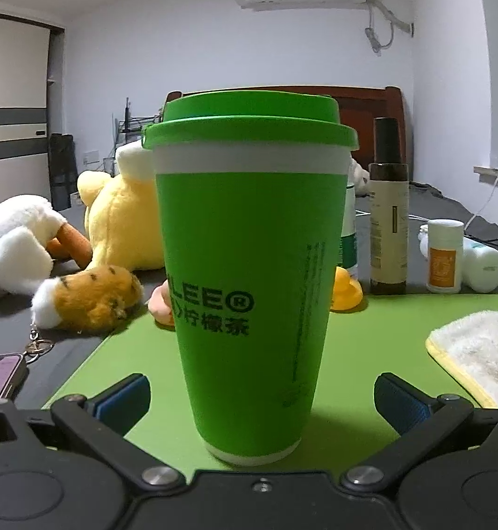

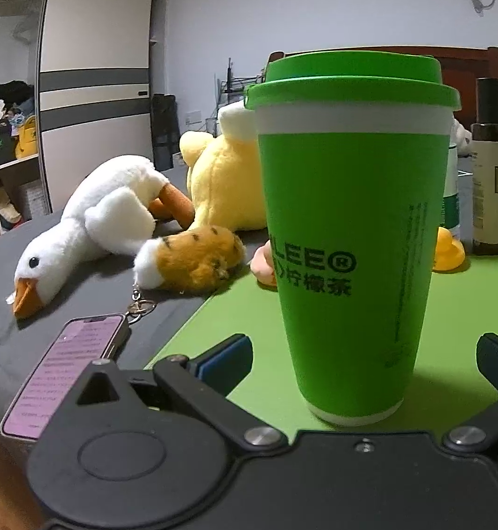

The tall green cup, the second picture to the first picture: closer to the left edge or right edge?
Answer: Left edge.
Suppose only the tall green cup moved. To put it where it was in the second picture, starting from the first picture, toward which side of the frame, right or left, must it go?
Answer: Right.
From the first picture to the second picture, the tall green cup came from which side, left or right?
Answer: Left.
